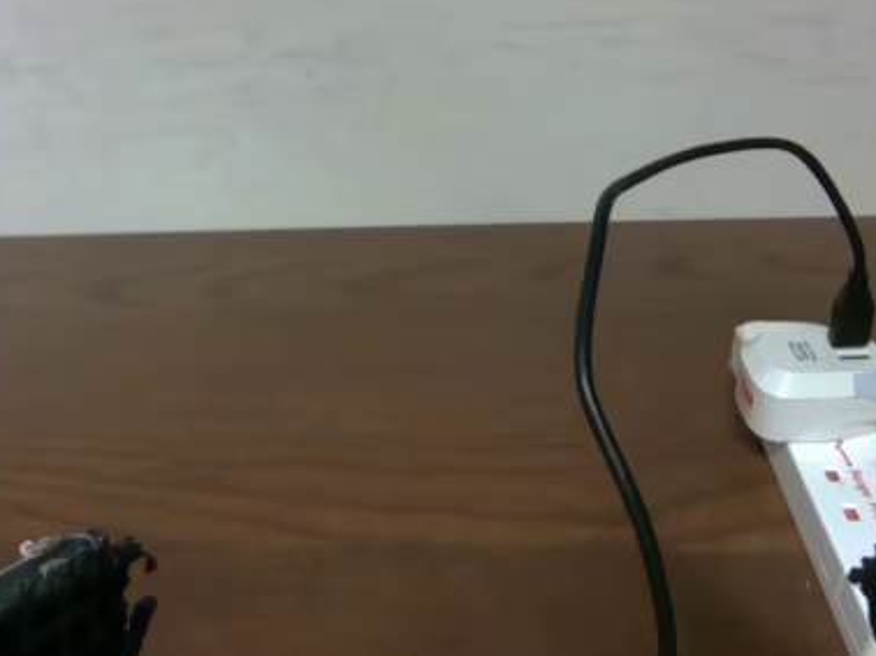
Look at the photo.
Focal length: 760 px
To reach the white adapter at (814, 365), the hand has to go right.
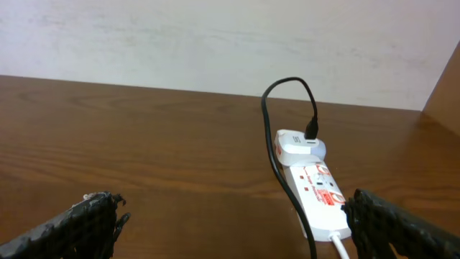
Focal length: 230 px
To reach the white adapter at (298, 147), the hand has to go right.
